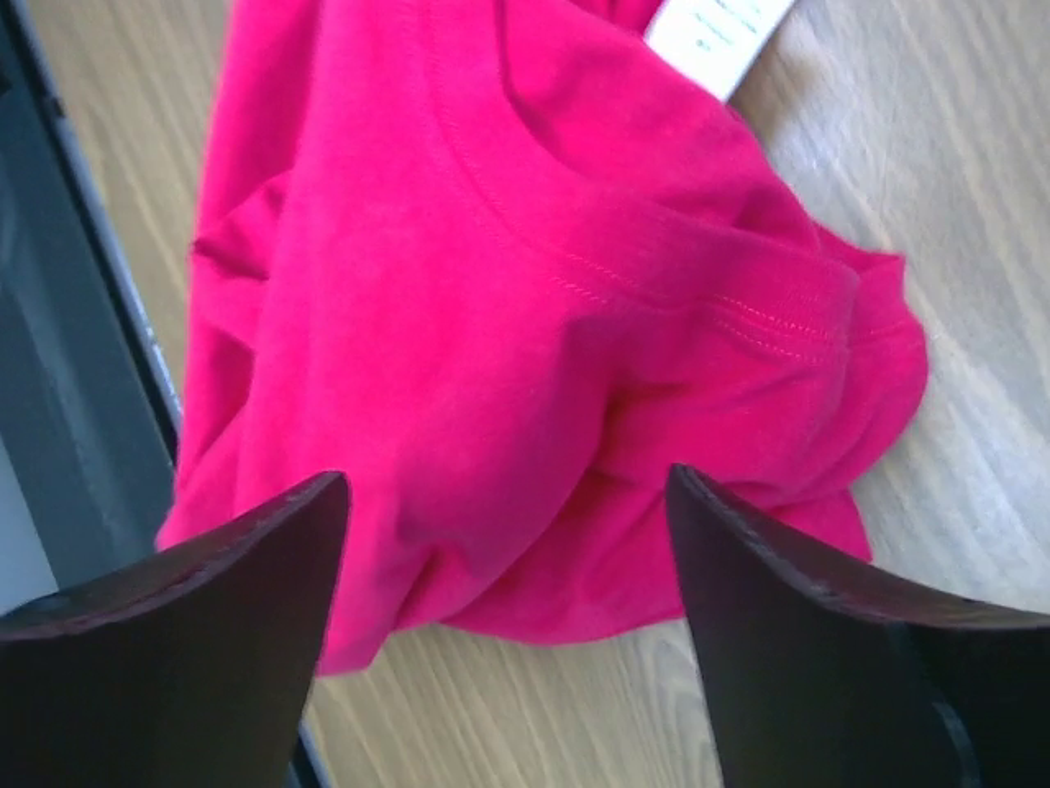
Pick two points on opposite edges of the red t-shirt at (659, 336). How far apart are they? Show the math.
True size ~ 22.4 cm
Endpoints: (191, 336), (922, 336)
Apparent size = 922 - 191 = 731 px
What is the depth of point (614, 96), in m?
0.161
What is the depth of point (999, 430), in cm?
18.5
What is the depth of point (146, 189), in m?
0.314
